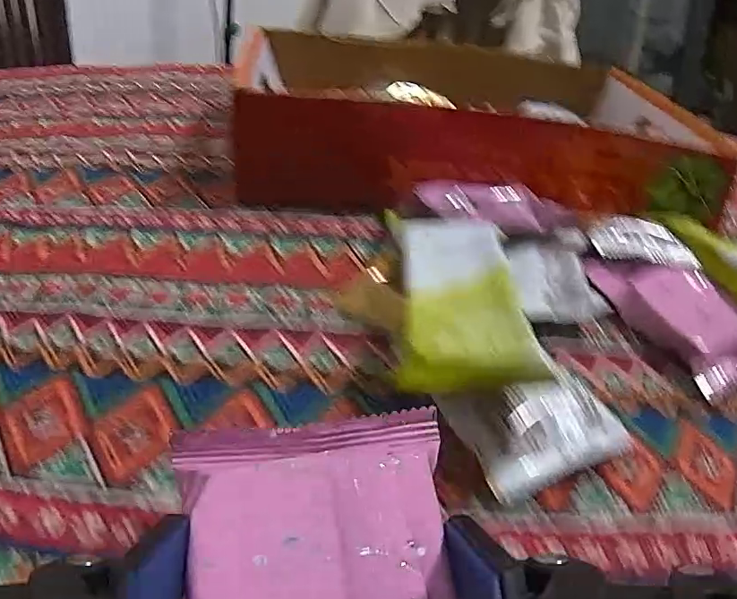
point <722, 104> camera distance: 337.1 cm
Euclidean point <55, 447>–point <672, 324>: 25.9 cm
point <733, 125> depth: 335.5 cm
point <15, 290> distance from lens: 27.9 cm
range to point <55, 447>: 20.3 cm
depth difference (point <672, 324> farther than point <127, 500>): 9.4 cm
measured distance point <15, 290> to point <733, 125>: 395.4 cm
